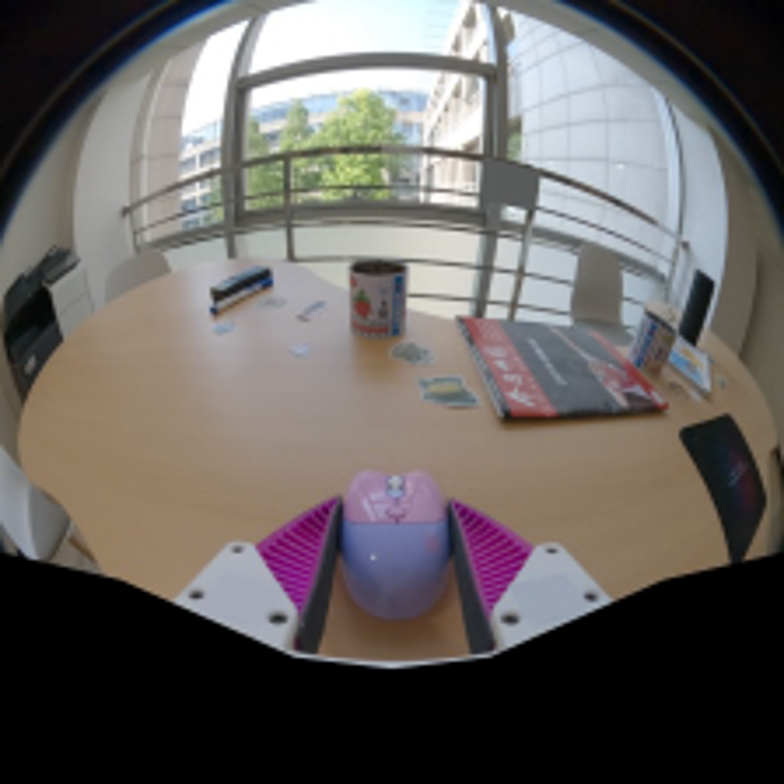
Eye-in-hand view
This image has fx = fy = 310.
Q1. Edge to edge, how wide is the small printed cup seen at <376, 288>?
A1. Around 6.3 cm

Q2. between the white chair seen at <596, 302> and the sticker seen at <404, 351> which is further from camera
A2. The white chair

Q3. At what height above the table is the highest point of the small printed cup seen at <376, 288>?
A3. Around 8.2 cm

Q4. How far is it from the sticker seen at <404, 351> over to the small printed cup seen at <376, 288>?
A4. Around 8.1 cm

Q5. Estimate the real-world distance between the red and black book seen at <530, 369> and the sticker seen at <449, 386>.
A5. Around 10.6 cm

